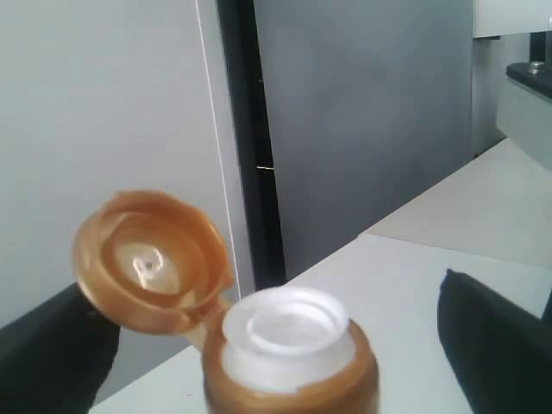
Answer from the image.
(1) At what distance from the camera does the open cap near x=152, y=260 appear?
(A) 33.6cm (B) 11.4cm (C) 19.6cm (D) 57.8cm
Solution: (B) 11.4cm
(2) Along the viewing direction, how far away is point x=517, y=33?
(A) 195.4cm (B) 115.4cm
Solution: (A) 195.4cm
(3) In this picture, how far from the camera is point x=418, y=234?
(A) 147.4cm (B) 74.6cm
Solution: (B) 74.6cm
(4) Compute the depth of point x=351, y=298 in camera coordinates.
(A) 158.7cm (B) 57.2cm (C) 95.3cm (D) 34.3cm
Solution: (B) 57.2cm
